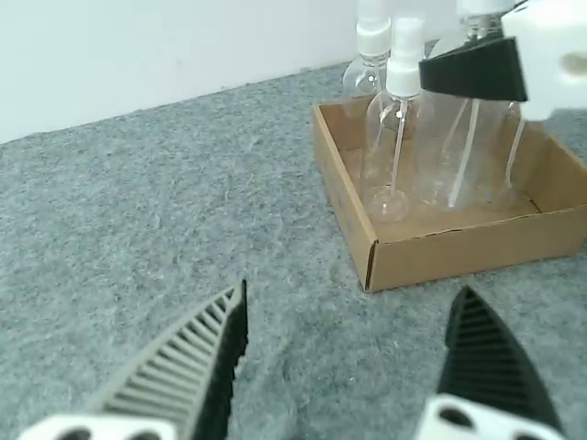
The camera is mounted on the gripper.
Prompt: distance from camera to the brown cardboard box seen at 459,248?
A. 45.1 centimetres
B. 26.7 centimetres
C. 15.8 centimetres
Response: B

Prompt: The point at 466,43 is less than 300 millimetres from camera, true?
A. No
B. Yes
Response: B

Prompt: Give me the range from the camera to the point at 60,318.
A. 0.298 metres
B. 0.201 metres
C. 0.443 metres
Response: A

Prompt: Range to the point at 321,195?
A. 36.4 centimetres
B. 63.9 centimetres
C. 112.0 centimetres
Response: A

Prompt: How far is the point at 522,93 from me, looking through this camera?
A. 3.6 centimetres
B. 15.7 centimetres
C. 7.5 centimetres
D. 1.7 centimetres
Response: B

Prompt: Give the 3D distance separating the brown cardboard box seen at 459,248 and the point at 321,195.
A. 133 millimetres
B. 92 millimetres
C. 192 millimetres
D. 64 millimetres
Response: A

